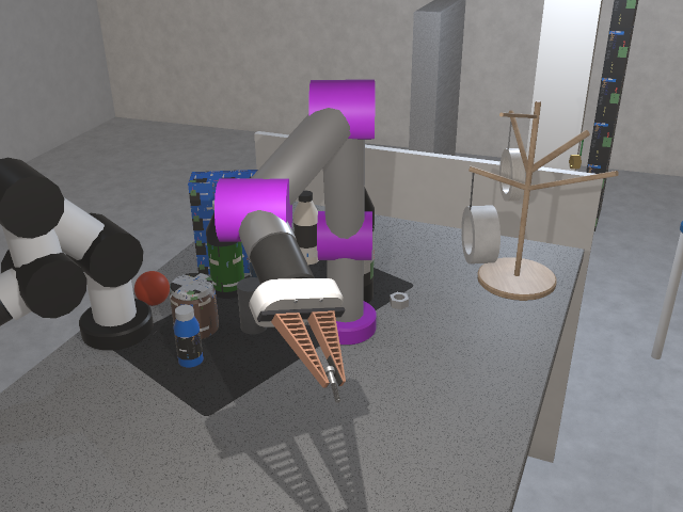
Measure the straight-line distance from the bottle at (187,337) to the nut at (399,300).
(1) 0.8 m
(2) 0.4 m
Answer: 2
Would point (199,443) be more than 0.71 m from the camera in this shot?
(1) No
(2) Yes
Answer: 2
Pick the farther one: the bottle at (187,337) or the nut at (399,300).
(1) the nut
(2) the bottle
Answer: 1
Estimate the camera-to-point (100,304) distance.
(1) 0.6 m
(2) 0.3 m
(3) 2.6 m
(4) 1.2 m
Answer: 4
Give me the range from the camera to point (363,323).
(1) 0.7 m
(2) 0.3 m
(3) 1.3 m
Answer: 3
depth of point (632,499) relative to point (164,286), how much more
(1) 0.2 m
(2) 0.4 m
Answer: 2
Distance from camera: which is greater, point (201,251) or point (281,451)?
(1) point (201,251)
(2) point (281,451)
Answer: 1
